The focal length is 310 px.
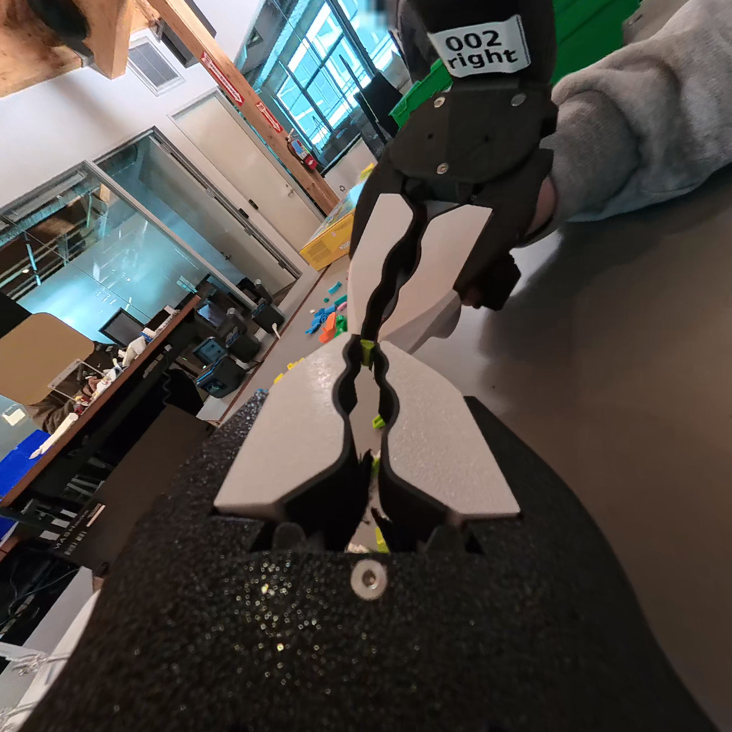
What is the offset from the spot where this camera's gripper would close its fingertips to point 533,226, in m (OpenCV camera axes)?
(0.098, -0.073, 0.038)

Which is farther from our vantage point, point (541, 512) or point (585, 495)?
point (585, 495)

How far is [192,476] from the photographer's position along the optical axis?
6.9cm

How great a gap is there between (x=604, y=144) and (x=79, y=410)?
6.908 ft

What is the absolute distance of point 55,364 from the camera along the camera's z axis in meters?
1.285

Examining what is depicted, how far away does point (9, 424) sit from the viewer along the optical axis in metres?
2.719

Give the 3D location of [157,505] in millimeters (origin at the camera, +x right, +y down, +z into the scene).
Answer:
(-44, 29, 64)

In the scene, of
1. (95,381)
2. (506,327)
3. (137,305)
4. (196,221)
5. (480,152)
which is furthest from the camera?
(196,221)

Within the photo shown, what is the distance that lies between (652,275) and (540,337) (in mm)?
61

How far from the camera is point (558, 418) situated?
15.1 centimetres

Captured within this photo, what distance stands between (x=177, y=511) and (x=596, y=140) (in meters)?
0.246

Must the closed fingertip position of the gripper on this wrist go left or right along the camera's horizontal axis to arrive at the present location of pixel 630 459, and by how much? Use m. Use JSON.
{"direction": "right", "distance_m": 0.105}

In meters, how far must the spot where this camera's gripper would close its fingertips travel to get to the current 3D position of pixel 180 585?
0.108

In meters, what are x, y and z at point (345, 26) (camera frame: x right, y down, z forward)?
(-0.236, -3.930, 3.555)

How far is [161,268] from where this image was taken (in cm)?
372.1

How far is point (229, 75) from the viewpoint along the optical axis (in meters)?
2.930

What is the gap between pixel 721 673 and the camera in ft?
0.267

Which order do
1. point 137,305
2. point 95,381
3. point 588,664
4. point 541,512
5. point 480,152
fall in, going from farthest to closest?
point 137,305 → point 95,381 → point 480,152 → point 541,512 → point 588,664

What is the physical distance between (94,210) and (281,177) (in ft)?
7.927

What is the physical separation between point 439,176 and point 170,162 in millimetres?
5123

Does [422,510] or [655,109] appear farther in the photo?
[655,109]

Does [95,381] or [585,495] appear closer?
[585,495]

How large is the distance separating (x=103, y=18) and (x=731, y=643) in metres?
5.122

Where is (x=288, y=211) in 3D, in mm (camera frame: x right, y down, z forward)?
(-1197, -2367, 4713)

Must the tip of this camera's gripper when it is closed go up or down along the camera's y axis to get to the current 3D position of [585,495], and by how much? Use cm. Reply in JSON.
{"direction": "down", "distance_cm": 6.2}

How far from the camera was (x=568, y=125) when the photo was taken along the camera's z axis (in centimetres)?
16.9

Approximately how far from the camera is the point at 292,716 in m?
0.037
